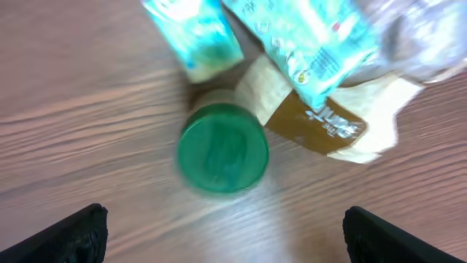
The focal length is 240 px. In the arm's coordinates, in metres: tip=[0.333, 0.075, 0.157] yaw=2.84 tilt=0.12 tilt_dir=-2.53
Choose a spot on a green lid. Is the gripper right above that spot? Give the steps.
Green lid: pixel (222, 146)
Going straight down, the gripper lands at: (224, 141)
Gap right in the image ≈ 0.000 m
Gap up in the image ≈ -0.003 m
Image right, in the arm's axes = (cos(yaw), sin(yaw)) = (cos(2.84), sin(2.84)) = (-0.955, 0.297)
Image up, in the arm's axes = (-sin(yaw), cos(yaw)) = (-0.297, -0.955)
Move = gap right × image right + gap up × image up = 0.000 × (-0.955, 0.297) + (-0.003) × (-0.297, -0.955) = (0.001, 0.003) m
Goal = tip + move = (0.333, 0.075) + (0.001, 0.003) = (0.334, 0.078) m
Length of the move = √(0.001² + 0.003²) = 0.003 m
Lined up (within 0.02 m)? 0.003 < 0.02, so yes
